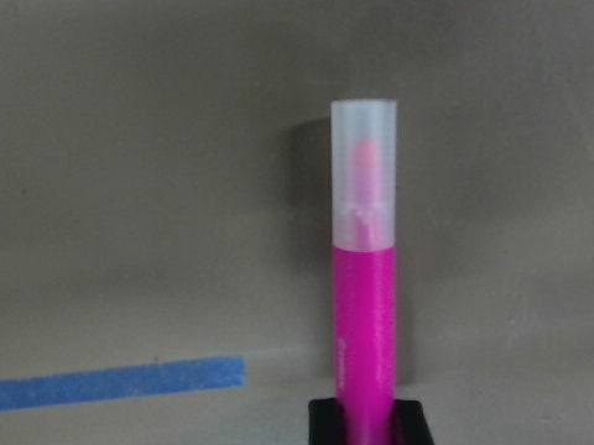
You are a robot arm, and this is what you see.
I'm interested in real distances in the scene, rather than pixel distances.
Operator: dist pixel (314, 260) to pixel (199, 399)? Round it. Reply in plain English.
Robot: Best guess: 6cm.
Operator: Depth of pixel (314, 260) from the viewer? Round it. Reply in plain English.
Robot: It's roughly 16cm from the lens.
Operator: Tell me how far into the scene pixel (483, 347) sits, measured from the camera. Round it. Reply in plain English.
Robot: Looks like 16cm.
